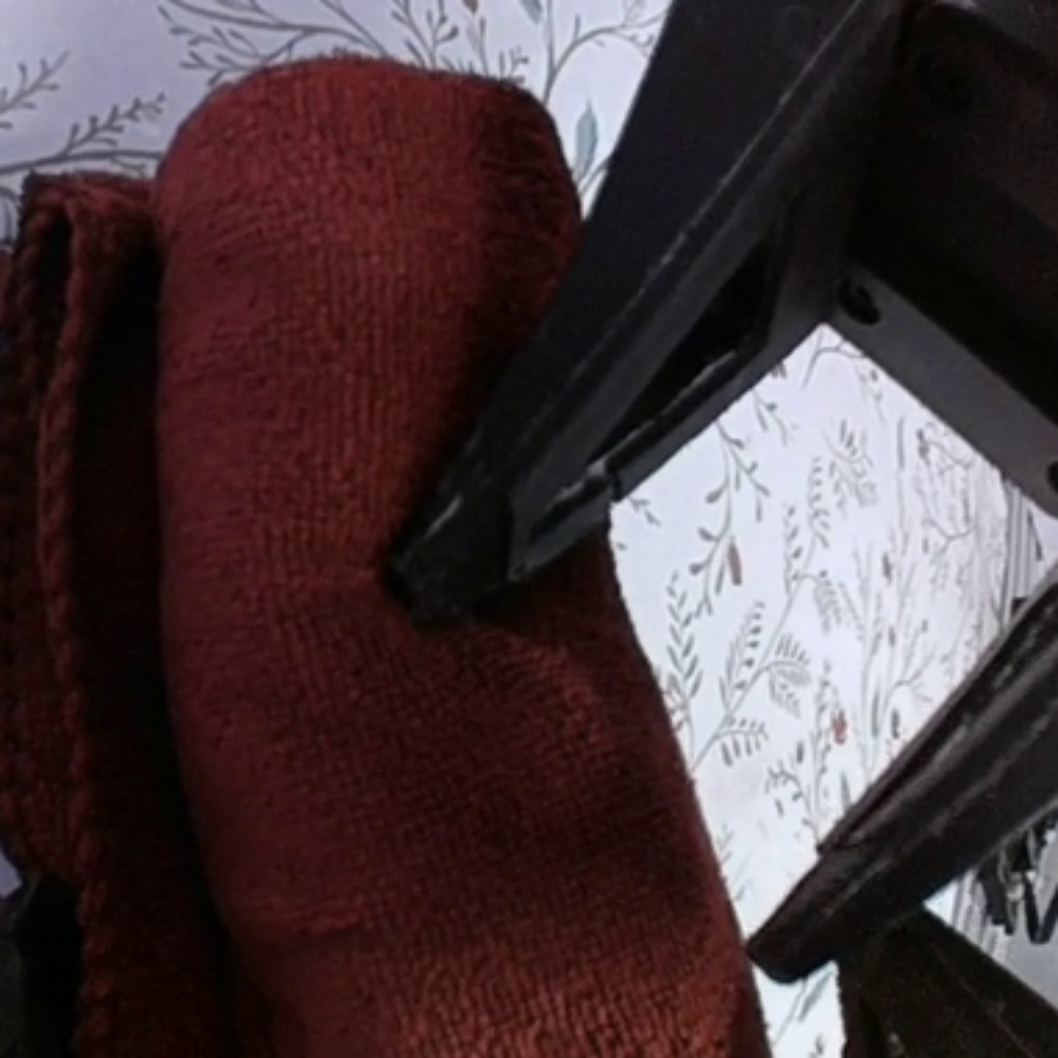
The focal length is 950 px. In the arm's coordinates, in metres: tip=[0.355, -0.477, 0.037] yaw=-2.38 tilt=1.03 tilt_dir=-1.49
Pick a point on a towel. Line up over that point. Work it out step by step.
Towel: at (390, 870)
Going straight down, the gripper lands at: (456, 947)
Offset right in the picture ≈ -0.018 m
Offset up in the picture ≈ 0.012 m
Picture right, in the arm's axes = (cos(yaw), sin(yaw)) = (cos(-2.38), sin(-2.38)) = (-0.724, -0.690)
Picture up, in the arm's axes = (-sin(yaw), cos(yaw)) = (0.690, -0.724)
Move = offset right × picture right + offset up × picture up = -0.018 × (-0.724, -0.690) + 0.012 × (0.690, -0.724) = (0.021, 0.004) m
New position = tip + move = (0.355, -0.477) + (0.021, 0.004) = (0.376, -0.473) m
Distance to move = √(0.021² + 0.004²) = 0.021 m
Lined up before the move (within 0.02 m)? 0.021 ≥ 0.02, so no
